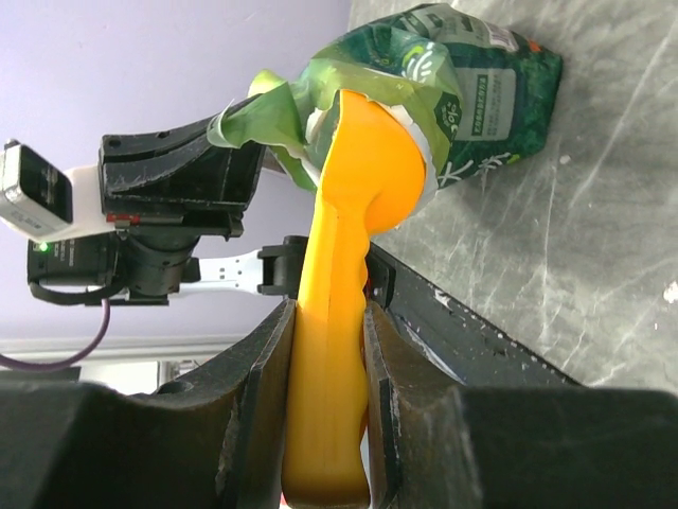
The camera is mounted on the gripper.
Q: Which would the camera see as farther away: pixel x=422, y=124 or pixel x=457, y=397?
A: Pixel x=422, y=124
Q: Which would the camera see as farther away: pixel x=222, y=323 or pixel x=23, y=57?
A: Pixel x=222, y=323
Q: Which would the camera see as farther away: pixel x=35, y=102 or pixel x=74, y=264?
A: Pixel x=35, y=102
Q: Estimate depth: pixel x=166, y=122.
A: ~76.5 centimetres
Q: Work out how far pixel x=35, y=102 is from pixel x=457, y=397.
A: ~89.7 centimetres
